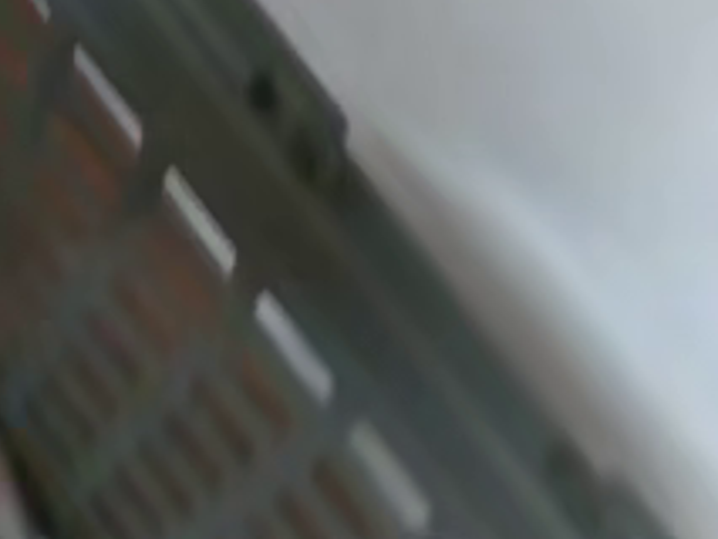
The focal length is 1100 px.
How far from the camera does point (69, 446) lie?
324 millimetres

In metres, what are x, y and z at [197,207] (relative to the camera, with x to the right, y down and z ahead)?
(-0.033, -0.013, 0.233)

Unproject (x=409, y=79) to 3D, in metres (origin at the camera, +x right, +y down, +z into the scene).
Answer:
(0.018, -0.064, 0.370)

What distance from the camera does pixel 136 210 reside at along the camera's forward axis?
0.822ft

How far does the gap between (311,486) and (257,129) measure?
82 millimetres

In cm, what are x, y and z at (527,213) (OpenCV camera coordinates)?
(5.5, -1.8, 35.1)

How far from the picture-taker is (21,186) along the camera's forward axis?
0.939 feet

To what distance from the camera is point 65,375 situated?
309 mm

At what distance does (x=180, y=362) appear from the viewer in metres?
0.264

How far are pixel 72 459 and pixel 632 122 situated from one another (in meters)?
0.189

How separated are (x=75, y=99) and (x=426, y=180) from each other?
0.506 ft

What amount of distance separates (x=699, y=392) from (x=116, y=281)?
175 mm

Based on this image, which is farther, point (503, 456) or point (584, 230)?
point (584, 230)

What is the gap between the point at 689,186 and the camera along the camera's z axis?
300mm

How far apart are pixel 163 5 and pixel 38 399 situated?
148 millimetres

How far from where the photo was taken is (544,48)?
0.323 m

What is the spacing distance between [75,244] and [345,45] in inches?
5.87

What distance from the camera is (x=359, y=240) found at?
0.711ft

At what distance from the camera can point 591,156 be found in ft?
1.061
